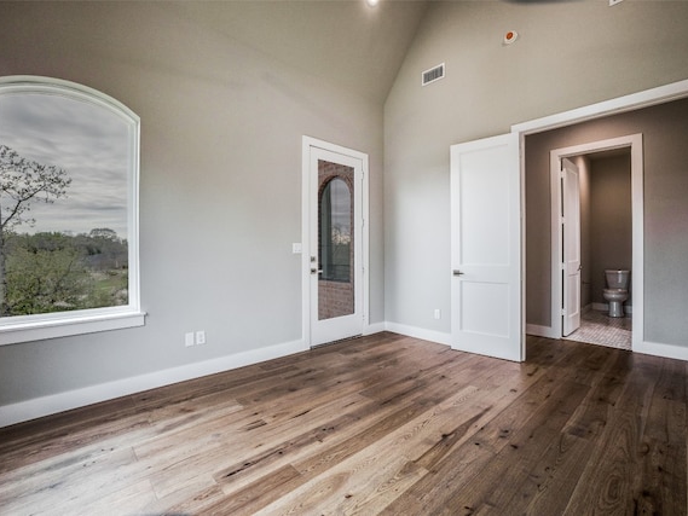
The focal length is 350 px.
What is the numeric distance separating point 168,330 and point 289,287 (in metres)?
1.29

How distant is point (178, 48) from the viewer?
10.2 ft

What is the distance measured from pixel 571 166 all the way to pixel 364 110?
9.62 feet

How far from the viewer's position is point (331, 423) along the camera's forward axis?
2411 mm

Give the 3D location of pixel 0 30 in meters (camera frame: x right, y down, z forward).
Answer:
(-2.28, -1.51, 2.38)

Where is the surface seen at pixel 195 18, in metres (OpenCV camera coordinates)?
(-1.32, -2.13, 3.14)

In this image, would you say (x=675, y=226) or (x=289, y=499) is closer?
(x=289, y=499)

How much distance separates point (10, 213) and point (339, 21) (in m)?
3.49

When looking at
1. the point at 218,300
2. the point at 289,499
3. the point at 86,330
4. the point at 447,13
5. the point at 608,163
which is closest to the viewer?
the point at 289,499

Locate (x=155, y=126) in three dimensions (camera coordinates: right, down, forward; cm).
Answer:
(-160, -112, 301)

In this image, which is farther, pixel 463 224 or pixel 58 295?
pixel 463 224

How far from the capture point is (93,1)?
267 centimetres

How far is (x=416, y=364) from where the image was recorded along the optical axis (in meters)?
3.57

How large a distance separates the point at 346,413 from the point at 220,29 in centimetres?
356

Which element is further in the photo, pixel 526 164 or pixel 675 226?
pixel 526 164

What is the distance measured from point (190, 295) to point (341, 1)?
3379 millimetres

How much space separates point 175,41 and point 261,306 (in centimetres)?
256

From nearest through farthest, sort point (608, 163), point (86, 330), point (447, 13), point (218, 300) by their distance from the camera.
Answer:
point (86, 330) < point (218, 300) < point (447, 13) < point (608, 163)

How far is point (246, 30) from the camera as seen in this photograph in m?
3.39

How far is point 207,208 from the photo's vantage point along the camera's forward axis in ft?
10.9

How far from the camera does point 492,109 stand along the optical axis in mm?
3813

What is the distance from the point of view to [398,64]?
464 cm

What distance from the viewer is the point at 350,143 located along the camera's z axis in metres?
4.53
